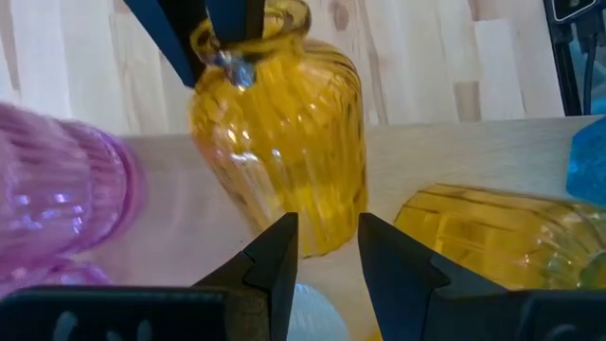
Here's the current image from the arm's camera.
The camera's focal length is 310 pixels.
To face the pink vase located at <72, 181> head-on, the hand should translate 9.4 cm to the left and 1.5 cm up.
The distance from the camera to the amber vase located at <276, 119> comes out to 9.0 cm.
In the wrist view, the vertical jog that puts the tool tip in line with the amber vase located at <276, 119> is 3.9 cm up.
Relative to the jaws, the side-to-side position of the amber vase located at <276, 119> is 1.8 cm to the left.
